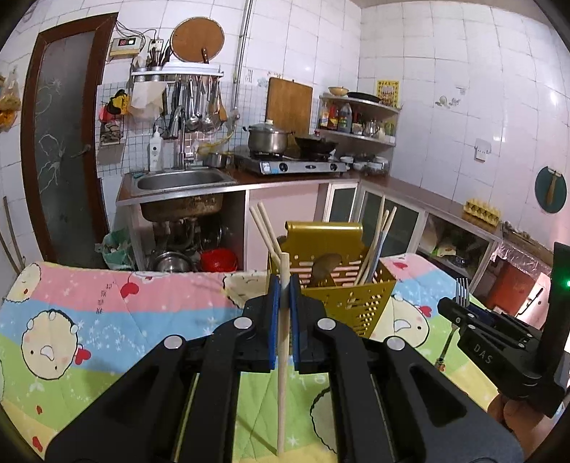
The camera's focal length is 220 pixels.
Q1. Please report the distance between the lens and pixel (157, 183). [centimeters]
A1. ~100.4 cm

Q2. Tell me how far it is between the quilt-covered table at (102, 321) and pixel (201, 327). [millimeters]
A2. ~174 mm

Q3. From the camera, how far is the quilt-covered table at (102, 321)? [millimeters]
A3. ~248 mm

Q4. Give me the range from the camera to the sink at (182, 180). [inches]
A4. ~41.9 in

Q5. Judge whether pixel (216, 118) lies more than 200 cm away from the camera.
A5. No

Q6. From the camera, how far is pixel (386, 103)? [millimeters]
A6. ~1739 mm

